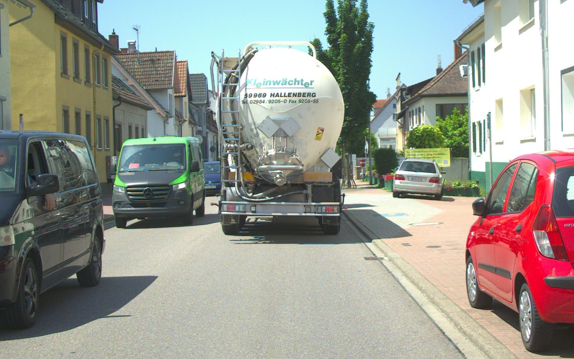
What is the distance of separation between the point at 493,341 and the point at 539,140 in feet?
56.0

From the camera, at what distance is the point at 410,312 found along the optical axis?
1083cm

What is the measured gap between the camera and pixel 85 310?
1100 centimetres

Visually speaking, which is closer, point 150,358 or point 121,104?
point 150,358

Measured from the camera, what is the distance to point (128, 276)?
14.4m

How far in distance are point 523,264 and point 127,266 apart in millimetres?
8992

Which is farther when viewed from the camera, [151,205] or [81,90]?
[81,90]

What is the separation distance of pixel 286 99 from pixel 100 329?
10.1m

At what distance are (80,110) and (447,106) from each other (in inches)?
1708

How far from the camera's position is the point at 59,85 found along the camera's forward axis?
123 ft

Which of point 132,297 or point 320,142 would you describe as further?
point 320,142

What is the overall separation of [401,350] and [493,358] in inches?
33.9

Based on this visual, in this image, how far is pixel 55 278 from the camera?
10.4 metres

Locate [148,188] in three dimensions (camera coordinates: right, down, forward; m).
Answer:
(-3.48, 0.23, 26.05)

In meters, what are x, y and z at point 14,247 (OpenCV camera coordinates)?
(-2.54, 0.63, 9.63)

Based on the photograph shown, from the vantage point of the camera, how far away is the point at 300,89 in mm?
19175

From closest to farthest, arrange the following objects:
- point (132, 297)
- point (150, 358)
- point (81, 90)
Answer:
point (150, 358)
point (132, 297)
point (81, 90)

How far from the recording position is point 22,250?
31.5 ft

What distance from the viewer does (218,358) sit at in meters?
8.30

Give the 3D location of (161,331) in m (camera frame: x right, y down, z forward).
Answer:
(-1.15, 1.38, 9.46)

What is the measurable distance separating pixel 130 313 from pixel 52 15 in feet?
94.0

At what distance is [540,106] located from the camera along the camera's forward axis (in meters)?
26.4

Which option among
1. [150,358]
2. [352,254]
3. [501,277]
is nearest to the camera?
[150,358]
